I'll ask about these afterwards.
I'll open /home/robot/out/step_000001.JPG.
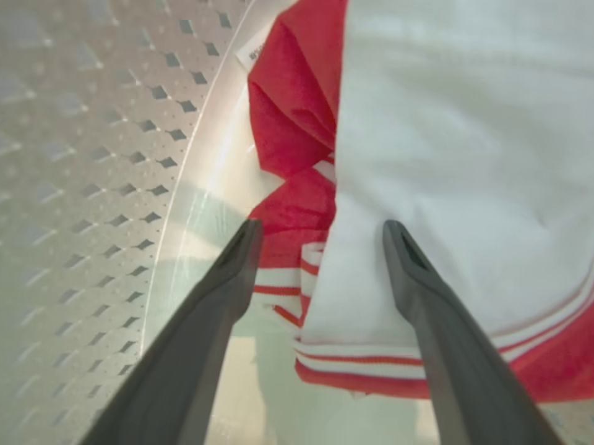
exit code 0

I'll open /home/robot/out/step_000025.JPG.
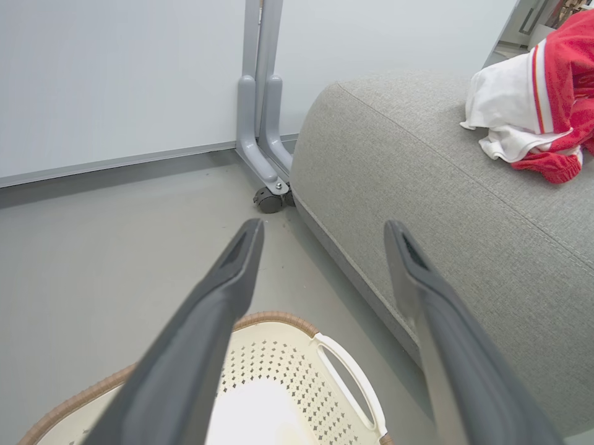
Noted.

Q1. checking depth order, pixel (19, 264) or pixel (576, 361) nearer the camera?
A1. Pixel (576, 361)

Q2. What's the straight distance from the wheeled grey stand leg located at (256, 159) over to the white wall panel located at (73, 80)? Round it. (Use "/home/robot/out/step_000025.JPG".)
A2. 36 cm

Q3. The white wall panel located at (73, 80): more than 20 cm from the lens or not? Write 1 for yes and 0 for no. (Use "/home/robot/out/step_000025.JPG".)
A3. 1

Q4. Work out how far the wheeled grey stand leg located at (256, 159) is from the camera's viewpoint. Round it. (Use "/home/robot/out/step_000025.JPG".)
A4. 72 cm

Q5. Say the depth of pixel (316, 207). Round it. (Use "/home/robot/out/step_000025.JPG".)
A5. 53 cm

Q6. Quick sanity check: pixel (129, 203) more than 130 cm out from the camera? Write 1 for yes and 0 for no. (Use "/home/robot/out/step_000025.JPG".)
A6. 0

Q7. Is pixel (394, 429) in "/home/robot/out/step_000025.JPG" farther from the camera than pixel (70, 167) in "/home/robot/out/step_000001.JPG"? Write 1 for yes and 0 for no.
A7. 1

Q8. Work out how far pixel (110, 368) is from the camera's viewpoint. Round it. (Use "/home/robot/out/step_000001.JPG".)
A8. 12 cm

